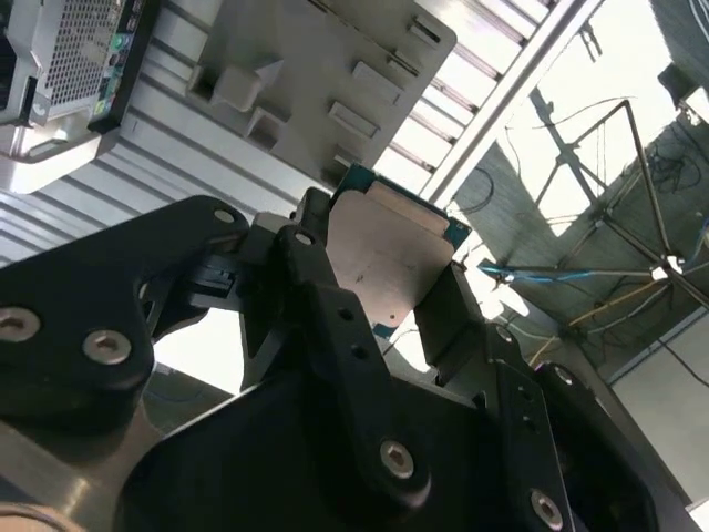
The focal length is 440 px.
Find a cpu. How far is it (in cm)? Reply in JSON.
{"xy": [387, 239], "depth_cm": 13.8}
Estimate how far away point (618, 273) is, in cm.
120.3
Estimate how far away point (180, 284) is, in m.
0.096
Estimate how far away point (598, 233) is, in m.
1.430
